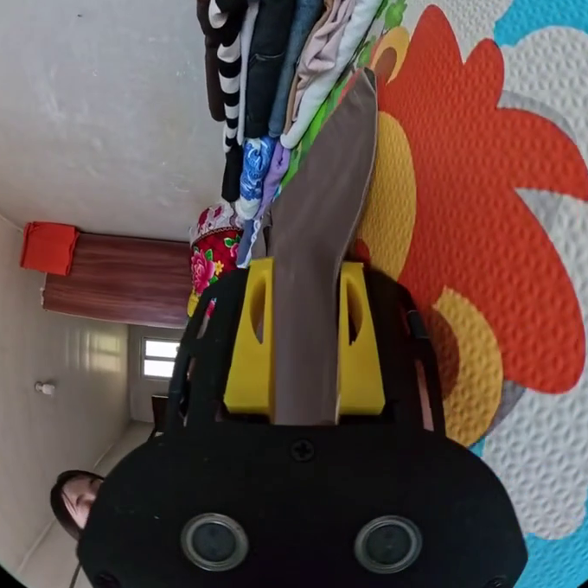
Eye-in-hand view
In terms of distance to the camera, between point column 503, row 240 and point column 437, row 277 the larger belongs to point column 437, row 277.
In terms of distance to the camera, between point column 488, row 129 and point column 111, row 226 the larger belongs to point column 111, row 226.
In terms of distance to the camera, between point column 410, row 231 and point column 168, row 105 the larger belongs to point column 168, row 105.
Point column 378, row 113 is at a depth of 18.8 centimetres.
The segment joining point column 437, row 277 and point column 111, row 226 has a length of 264.4 centimetres.
